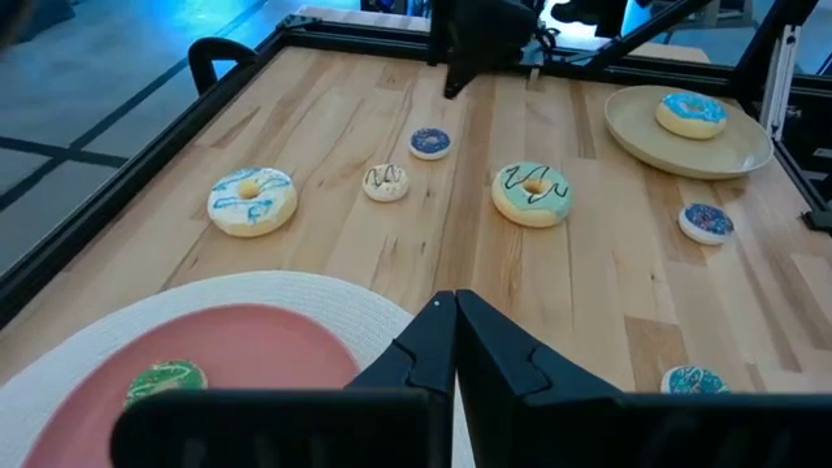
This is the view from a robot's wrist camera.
Toward which side of the frame must the tiny green donut at column 174, row 375 be moved to get to the blue-iced donut at column 692, row 116? Select left or right.
a) left
b) right
Answer:
b) right
With respect to the blue-iced donut at column 692, row 116, where is the tiny green donut at column 174, row 375 in depth from the camera: farther or closer?
a) closer
b) farther
Answer:
a) closer
left or right: which way does the tiny blue donut at column 429, row 138 go to reach the tiny green donut at column 174, row 375?
a) right
b) left
Answer:
b) left
Quick one: the tiny pale donut at column 529, row 187 wider than 1 in?
a) No
b) Yes
Answer:
b) Yes
Judging by depth from the camera, is the tiny blue donut at column 429, row 138 closer or farther than the tiny green donut at column 174, row 375?
a) closer
b) farther
Answer:
b) farther
Would a person carrying the pink plate at column 258, row 346 over to the tiny blue donut at column 429, row 138 have to move it toward the right or the left side of the photo?
a) left
b) right
Answer:
b) right
On the screen, to get to the tiny blue donut at column 429, row 138, which vertical direction does the tiny green donut at column 174, row 375 need to take?
a) down
b) up
Answer:
b) up
To get the tiny pale donut at column 529, row 187 over to the tiny green donut at column 174, row 375, would it have to move closer to the camera or farther from the camera?
a) closer
b) farther
Answer:
a) closer
